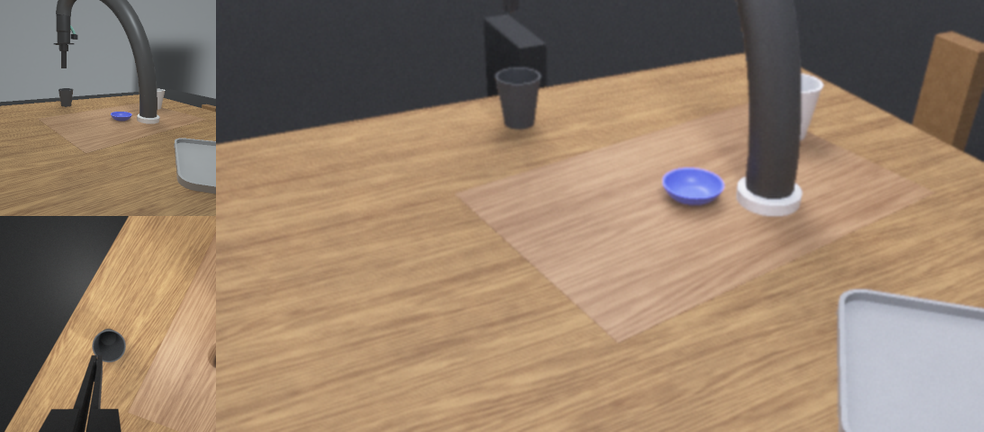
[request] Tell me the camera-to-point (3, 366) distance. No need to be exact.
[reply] around 117cm
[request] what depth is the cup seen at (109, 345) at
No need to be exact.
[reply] around 33cm
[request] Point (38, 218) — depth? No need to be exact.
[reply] around 101cm
